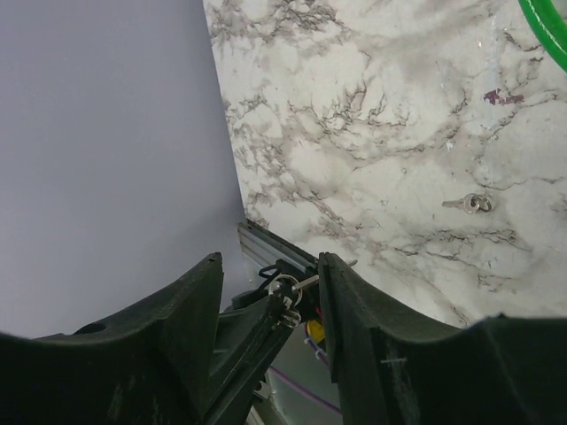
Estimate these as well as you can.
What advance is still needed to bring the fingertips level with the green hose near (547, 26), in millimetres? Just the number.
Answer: 102
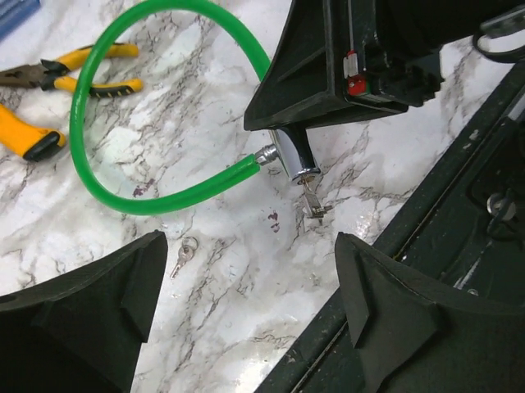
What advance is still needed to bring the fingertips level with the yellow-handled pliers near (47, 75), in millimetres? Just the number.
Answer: 218
